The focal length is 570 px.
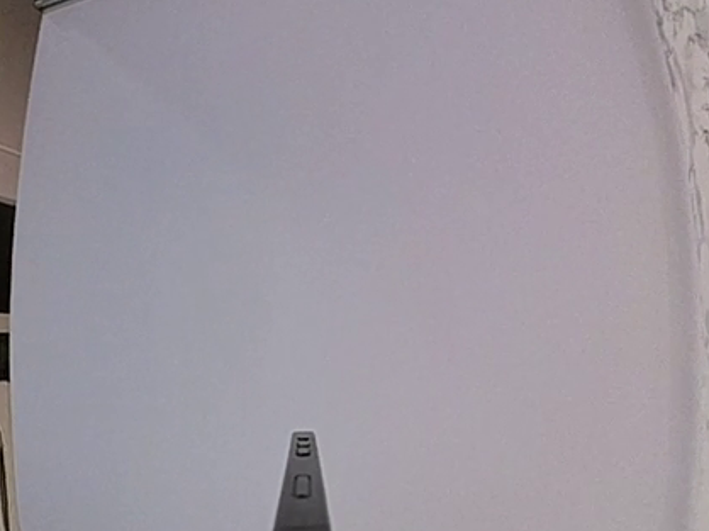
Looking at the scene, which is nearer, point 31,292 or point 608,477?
point 608,477

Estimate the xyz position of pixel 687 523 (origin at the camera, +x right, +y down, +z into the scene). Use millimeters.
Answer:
(400, 293, 552)

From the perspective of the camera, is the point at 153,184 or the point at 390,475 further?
the point at 153,184

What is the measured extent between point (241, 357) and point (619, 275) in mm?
466

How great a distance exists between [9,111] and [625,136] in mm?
2221

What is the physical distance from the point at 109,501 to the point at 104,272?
0.325 metres

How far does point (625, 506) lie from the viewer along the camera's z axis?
579 mm

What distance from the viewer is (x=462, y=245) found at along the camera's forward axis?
660 mm

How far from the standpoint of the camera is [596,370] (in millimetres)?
609

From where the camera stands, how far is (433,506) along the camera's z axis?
0.629m

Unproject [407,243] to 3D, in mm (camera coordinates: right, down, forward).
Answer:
(63, -26, 674)

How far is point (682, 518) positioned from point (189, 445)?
2.051ft

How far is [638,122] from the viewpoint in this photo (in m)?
0.630

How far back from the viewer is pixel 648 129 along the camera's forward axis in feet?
2.053

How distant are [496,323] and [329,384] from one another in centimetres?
20.8

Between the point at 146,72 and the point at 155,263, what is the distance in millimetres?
292

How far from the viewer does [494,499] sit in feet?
2.017

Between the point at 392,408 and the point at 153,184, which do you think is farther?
the point at 153,184

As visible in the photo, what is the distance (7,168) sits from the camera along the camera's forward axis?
1.969 metres

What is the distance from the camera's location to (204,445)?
690mm

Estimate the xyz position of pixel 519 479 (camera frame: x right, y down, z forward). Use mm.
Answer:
(195, 243, 612)
